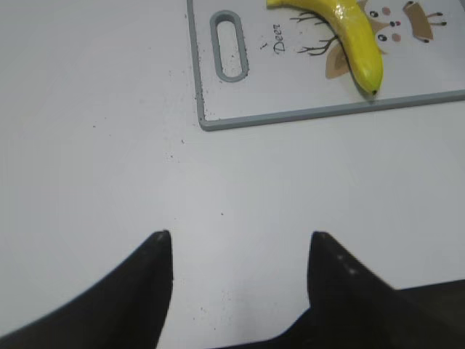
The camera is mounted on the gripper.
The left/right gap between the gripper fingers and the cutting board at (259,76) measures 26 mm to the right.
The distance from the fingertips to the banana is 389 mm.
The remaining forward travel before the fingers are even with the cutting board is 346 mm.
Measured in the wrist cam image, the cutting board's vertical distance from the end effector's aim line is 20 mm up.
